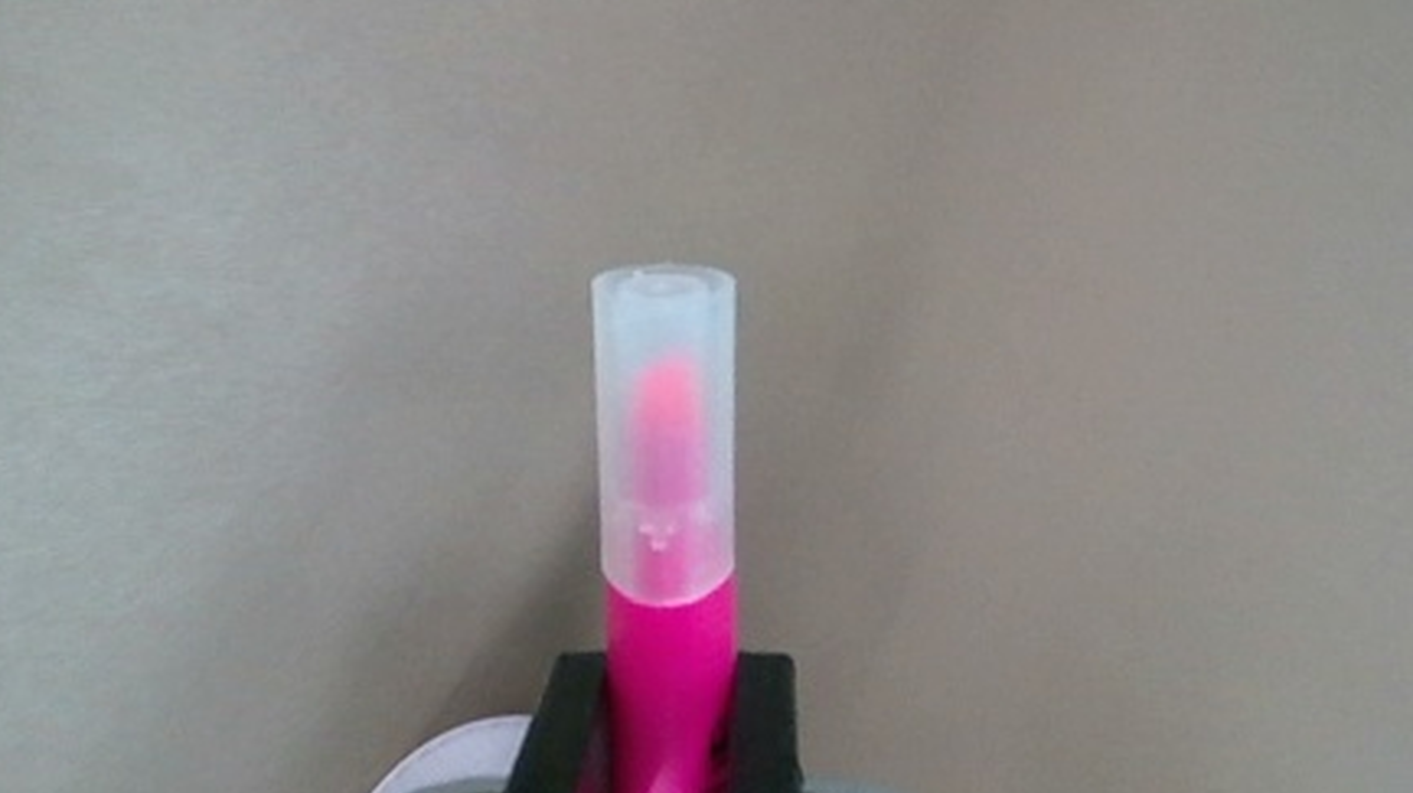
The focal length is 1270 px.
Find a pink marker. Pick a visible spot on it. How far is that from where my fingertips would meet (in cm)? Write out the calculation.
Where the fingertips would meet: pixel (668, 730), depth ~ 16.4 cm
Pink marker: pixel (660, 318), depth ~ 13.6 cm
Ahead = object depth - fingertip depth = 13.6 - 16.4 = -2.8 cm
Right of the fingertips ~ 0.1 cm
Down from the fingertips ~ -5.5 cm
Distance = sqrt(ahead**2 + right**2 + down**2) = sqrt((-2.8)**2 + 0.1**2 + (-5.5)**2) = 6.2 cm
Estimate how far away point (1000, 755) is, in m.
0.35
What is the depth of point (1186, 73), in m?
0.43
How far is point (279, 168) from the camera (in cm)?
32.0
